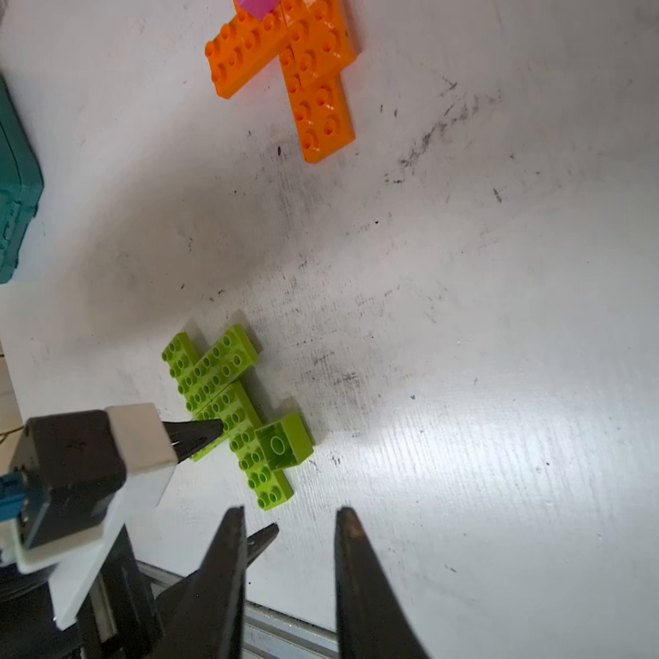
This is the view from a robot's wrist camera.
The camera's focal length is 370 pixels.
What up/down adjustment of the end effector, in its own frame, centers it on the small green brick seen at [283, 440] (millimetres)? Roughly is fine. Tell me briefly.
It's 104 mm down in the gripper's frame.
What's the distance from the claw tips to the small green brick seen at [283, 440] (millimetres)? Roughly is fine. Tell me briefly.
177 mm.
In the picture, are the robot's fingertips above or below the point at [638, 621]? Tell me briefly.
The robot's fingertips appear above the point at [638, 621] in the picture.
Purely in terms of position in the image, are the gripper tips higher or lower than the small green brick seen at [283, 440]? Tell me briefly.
The gripper tips are lower in the image.
